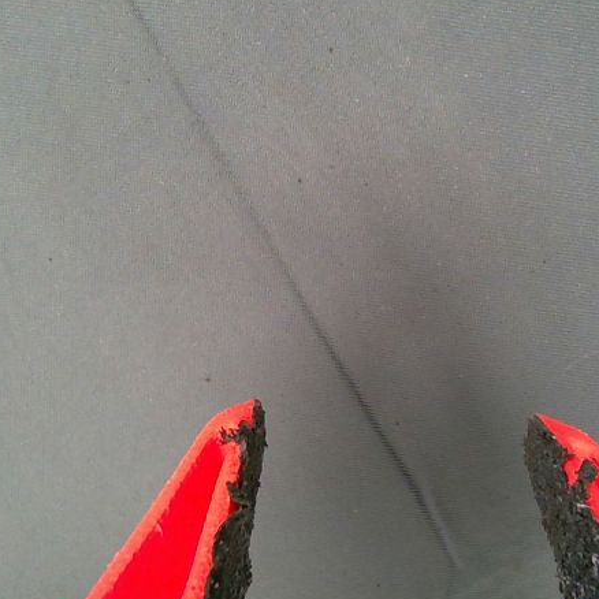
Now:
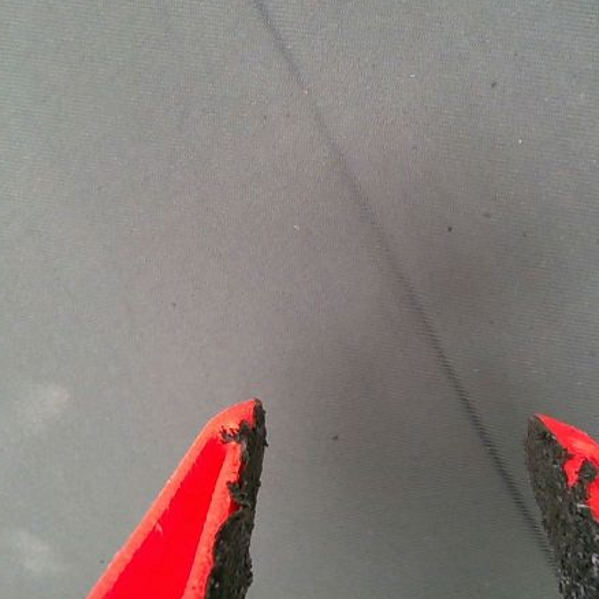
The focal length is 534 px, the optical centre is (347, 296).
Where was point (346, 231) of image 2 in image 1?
[208, 185]
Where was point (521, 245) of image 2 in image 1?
[366, 194]
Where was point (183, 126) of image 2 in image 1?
[53, 90]
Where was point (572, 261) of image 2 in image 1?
[412, 208]
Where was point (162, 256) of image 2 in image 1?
[37, 213]
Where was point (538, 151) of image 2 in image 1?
[376, 108]
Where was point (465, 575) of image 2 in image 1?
[336, 506]
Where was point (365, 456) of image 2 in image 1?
[237, 396]
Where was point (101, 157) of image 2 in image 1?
out of view
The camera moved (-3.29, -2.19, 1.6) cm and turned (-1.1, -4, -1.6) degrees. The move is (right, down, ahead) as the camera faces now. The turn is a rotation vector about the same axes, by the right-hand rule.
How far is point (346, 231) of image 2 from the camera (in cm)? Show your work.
Same point in image 1: (208, 185)
Lens distortion: small
Without the rotation = (208, 185) rotated by (1.1, 4, 1.6) degrees = (250, 173)
Disparity in x = 250 - 346 = -96 px
Pixels from centre = 250 - 347 = -97 px
Depth = (focal length * move right - pixels from centre * move ahead) / disparity = (534 * (-3.29) - (-97) * 1.6) / (-96) = (-1756.86 - (-155.2)) / (-96) = -1601.66 / (-96) = 16.7 cm
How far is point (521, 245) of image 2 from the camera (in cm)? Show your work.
Same point in image 1: (366, 194)
Lens distortion: small
Without the rotation = (366, 194) rotated by (1.1, 4, 1.6) degrees = (407, 184)
Disparity in x = 407 - 521 = -114 px
Pixels from centre = 407 - 347 = 60 px
Depth = (focal length * move right - pixels from centre * move ahead) / disparity = (534 * (-3.29) - 60 * 1.6) / (-114) = (-1756.86 - 96) / (-114) = -1852.86 / (-114) = 16.3 cm
